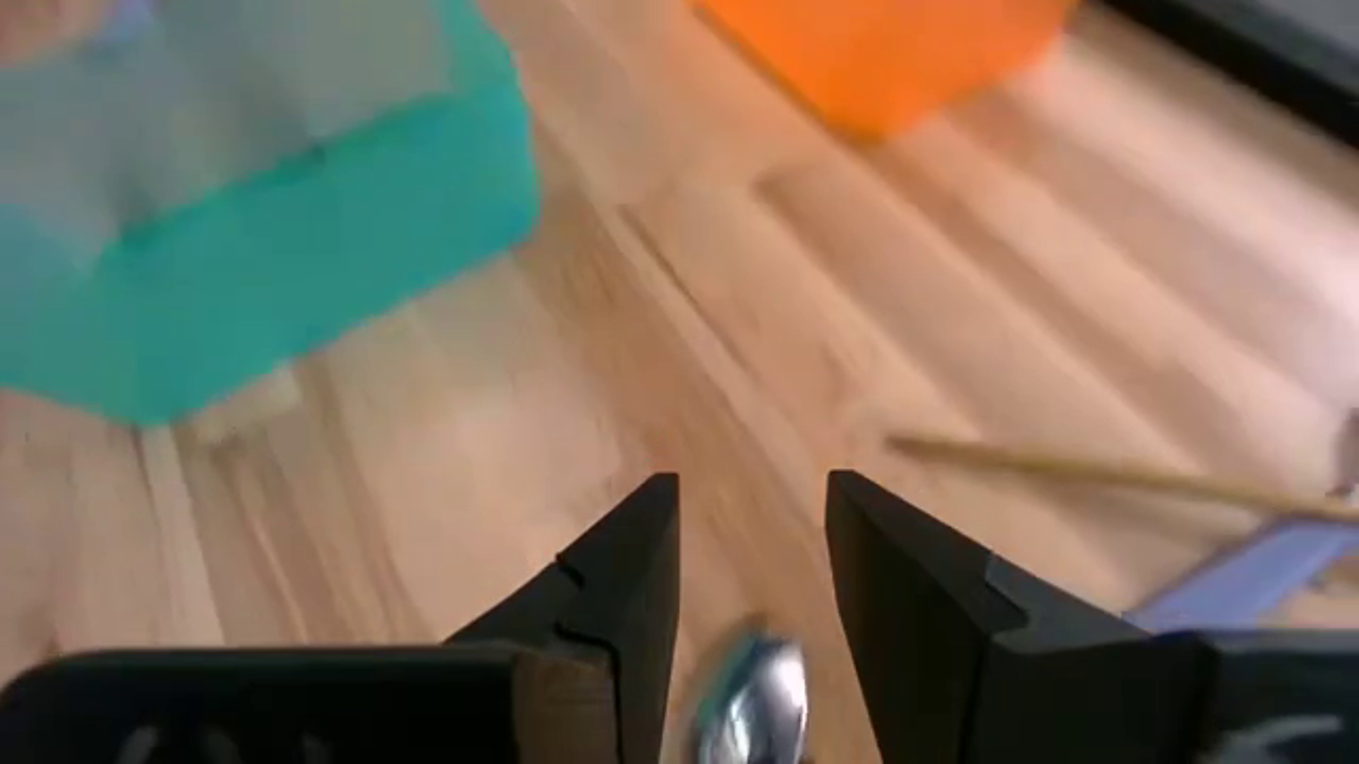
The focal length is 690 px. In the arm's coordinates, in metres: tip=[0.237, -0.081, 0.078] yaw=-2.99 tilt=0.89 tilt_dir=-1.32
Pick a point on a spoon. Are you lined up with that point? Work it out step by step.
Spoon: at (748, 697)
Where the gripper would land if it went straight down: (770, 623)
Offset right in the picture ≈ -0.006 m
Offset up in the picture ≈ -0.019 m
Picture right, in the arm's axes = (cos(yaw), sin(yaw)) = (cos(-2.99), sin(-2.99)) = (-0.989, -0.151)
Picture up, in the arm's axes = (-sin(yaw), cos(yaw)) = (0.151, -0.989)
Move = offset right · picture right + offset up · picture up = -0.006 · (-0.989, -0.151) + (-0.019) · (0.151, -0.989) = (0.003, 0.020) m
Target = tip + move = (0.237, -0.081) + (0.003, 0.020) = (0.240, -0.061) m
Length of the move = √(0.003² + 0.020²) = 0.02022 m
Lined up (within 0.02 m)? 0.02022 ≥ 0.02, so no
